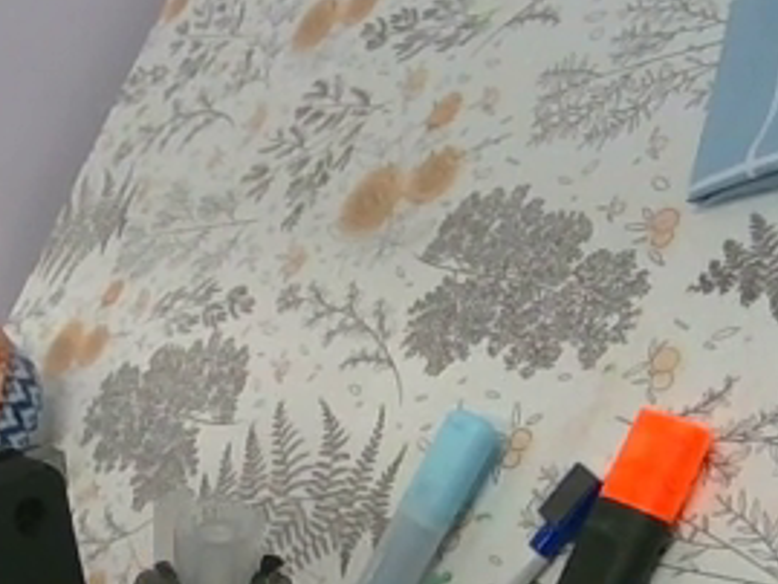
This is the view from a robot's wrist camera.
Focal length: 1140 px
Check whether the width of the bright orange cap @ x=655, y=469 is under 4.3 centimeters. yes
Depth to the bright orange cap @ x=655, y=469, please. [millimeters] 357 millimeters
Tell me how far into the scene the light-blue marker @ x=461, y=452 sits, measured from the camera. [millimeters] 422 millimeters
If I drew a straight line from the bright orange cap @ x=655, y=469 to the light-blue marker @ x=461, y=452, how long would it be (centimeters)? 8.1 centimeters
